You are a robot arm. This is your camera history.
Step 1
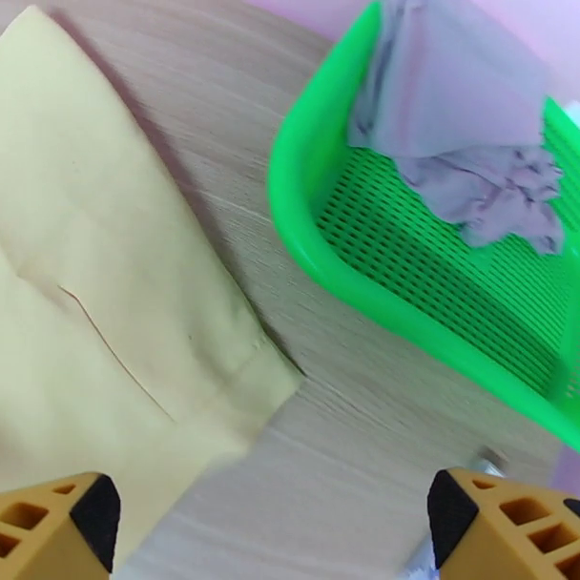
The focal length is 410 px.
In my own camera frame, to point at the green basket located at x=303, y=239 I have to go up.
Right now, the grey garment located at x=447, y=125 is 26.9 cm from the gripper tips.
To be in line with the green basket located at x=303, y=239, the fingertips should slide 1.2 cm to the right.
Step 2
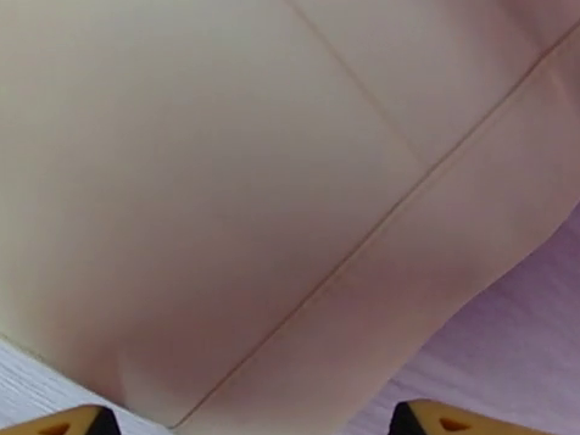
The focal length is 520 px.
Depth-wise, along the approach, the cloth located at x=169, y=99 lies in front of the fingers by 3.3 cm.
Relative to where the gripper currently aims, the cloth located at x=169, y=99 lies 1.7 cm to the left and 5.4 cm up.
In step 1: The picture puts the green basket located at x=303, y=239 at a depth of 17.5 cm.
